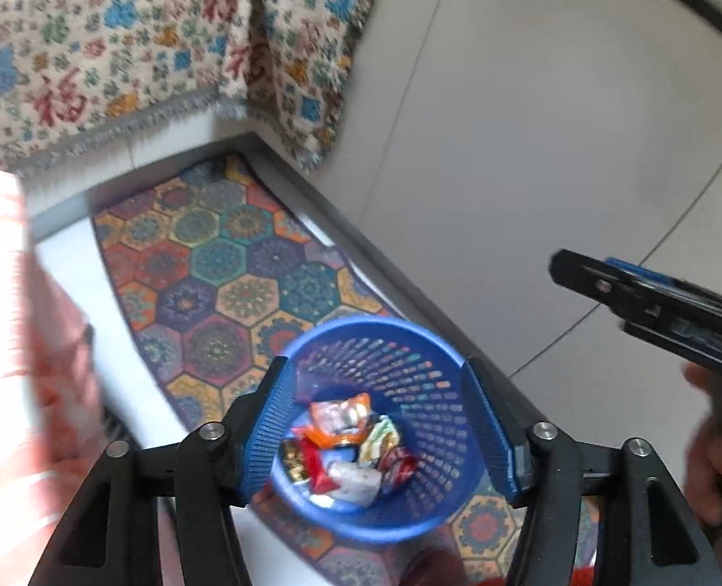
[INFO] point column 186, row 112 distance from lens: 635 mm
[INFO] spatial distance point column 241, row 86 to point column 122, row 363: 590 mm
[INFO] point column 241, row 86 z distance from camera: 583 mm
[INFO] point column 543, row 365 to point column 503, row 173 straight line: 308 mm
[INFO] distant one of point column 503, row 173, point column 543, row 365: Point column 543, row 365
